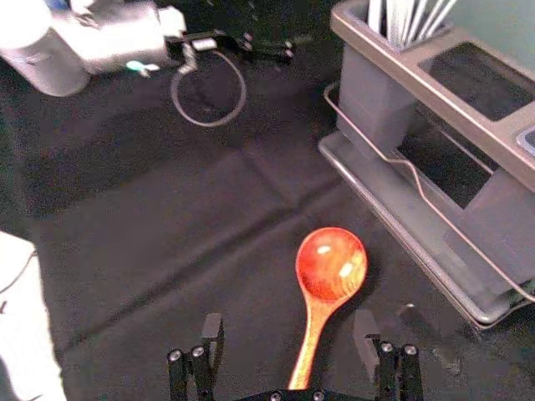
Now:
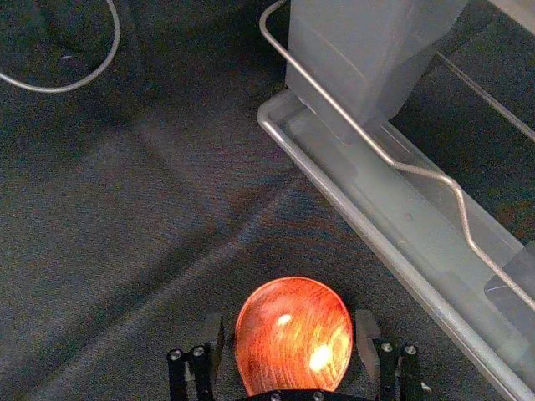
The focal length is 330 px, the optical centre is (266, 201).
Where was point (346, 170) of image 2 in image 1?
[372, 178]
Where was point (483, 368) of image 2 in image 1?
[452, 296]
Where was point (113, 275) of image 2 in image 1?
[227, 228]
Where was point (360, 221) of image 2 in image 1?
[378, 205]
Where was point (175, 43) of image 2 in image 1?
[271, 104]
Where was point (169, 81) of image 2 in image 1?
[266, 125]
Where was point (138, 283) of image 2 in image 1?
[241, 233]
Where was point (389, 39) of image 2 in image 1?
[384, 101]
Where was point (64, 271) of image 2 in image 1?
[200, 223]
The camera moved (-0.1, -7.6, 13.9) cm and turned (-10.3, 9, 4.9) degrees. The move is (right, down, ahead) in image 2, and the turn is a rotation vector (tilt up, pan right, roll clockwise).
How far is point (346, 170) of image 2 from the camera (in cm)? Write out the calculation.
Same point in image 1: (372, 178)
Lens distortion: small
Without the rotation = (372, 178) rotated by (10.3, -9, -4.9) degrees = (315, 112)
Shift in y = 112 - 170 = -58 px
Pixels from centre = 112 - 201 = -89 px
Depth = (focal length × move down - pixels from centre × move ahead) / shift = (330 × (-7.6) - (-89) × 13.9) / (-58) = (-2508 - (-1237.1)) / (-58) = -1270.9 / (-58) = 21.9 cm
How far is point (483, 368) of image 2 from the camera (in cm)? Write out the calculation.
Same point in image 1: (452, 296)
Lens distortion: small
Without the rotation = (452, 296) rotated by (10.3, -9, -4.9) degrees = (389, 218)
Shift in y = 218 - 368 = -150 px
Pixels from centre = 218 - 201 = 17 px
Depth = (focal length × move down - pixels from centre × move ahead) / shift = (330 × (-7.6) - 17 × 13.9) / (-150) = (-2508 - 236.3) / (-150) = -2744.3 / (-150) = 18.3 cm
